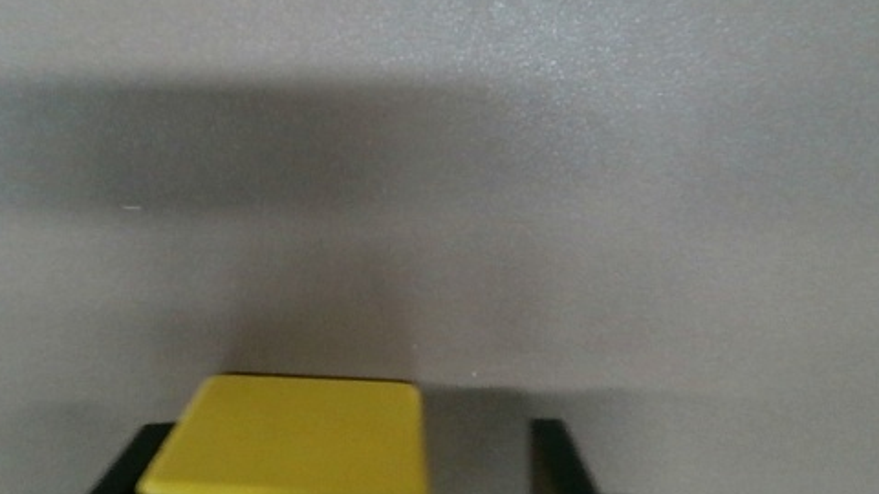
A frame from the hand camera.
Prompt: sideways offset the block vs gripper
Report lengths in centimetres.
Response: 0.8 cm to the left

